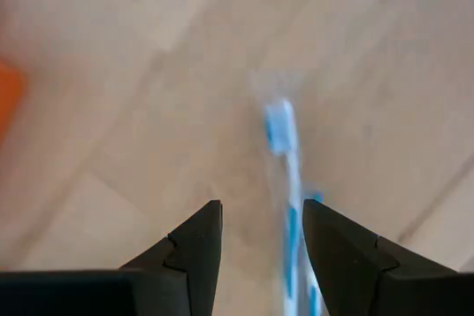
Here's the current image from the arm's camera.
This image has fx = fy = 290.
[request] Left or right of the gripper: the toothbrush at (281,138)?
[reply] It's right for the toothbrush at (281,138).
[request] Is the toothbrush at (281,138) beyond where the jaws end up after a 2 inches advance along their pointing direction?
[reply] yep
